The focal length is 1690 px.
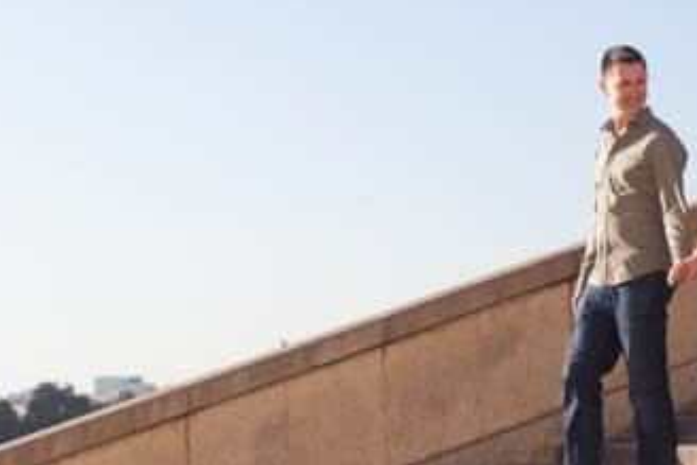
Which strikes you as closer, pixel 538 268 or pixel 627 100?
pixel 627 100

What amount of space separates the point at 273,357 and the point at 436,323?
2.84ft

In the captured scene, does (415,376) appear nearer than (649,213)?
No

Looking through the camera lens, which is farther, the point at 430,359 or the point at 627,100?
the point at 430,359

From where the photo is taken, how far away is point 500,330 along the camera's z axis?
861 centimetres

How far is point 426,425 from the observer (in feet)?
27.7

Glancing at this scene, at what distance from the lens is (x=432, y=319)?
8544mm

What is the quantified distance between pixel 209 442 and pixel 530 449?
163cm

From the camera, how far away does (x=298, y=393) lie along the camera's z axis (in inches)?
329

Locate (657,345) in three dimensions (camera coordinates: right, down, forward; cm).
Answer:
(117, 43, 651)

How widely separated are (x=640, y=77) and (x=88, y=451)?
10.6 ft

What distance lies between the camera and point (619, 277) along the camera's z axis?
21.5 ft

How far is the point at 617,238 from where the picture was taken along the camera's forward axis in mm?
6578

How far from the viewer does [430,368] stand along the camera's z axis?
27.9 ft

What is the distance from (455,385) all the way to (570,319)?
72cm

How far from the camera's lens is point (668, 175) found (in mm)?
6507

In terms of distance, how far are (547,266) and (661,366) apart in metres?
2.20

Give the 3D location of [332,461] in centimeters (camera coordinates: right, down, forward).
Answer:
(-8, 113, 834)

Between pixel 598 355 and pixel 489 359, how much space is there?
6.11 ft

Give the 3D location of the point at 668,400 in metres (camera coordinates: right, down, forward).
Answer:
(1.20, 0.63, 6.44)

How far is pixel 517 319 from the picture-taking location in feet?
28.4
